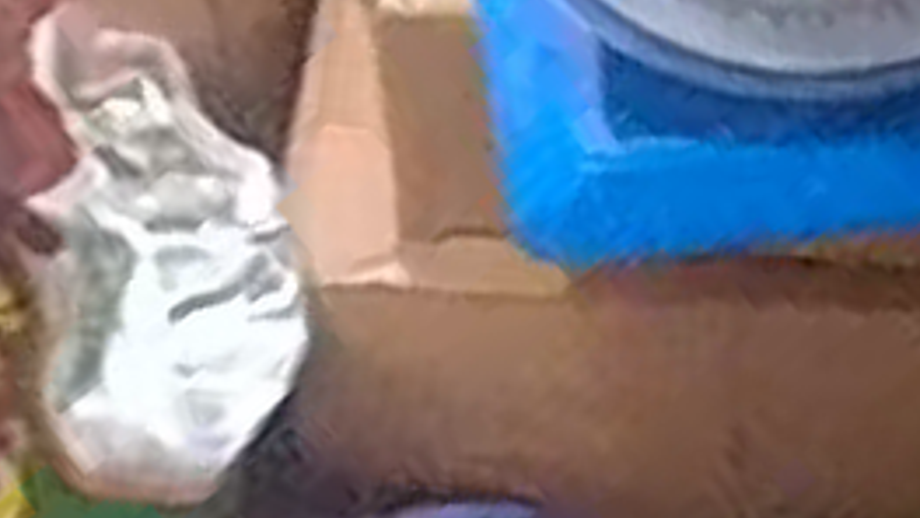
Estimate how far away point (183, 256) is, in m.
0.794
